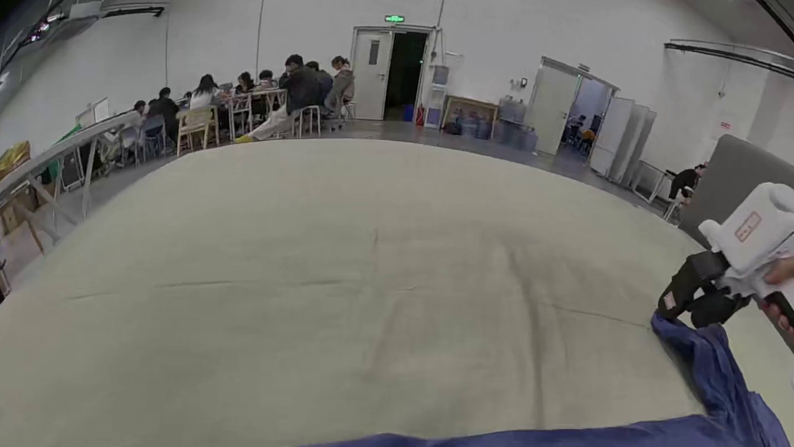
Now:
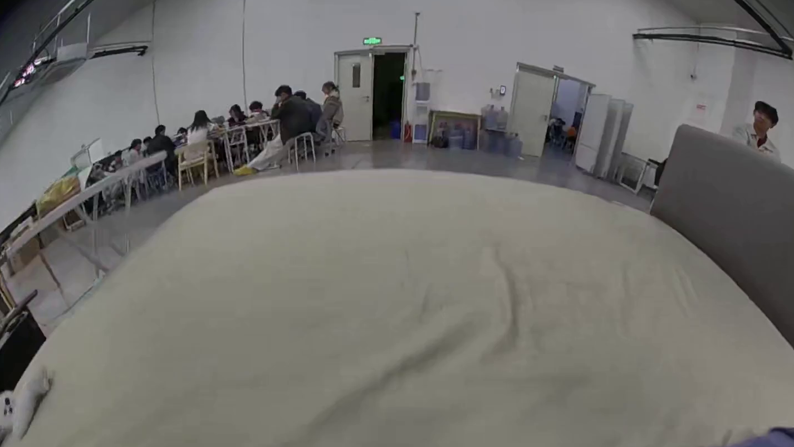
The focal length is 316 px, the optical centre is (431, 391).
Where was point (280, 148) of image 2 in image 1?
[285, 119]
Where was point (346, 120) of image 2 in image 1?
[357, 96]
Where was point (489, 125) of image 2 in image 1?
[505, 116]
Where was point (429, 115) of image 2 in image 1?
[444, 100]
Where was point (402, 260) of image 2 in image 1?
[362, 261]
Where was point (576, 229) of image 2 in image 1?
[612, 238]
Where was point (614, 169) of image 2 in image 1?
[630, 176]
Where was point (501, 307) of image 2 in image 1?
[515, 369]
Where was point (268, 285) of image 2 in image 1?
[160, 297]
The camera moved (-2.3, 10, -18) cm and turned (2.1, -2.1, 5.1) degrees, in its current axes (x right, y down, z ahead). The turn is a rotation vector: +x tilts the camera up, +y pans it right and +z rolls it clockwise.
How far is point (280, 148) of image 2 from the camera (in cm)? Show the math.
In image 1: (285, 119)
Lens distortion: too large to triangulate
Depth by eye ~ 313.8 cm
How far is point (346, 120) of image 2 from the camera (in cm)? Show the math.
In image 1: (357, 96)
Lens distortion: too large to triangulate
Depth by eye ~ 474.8 cm
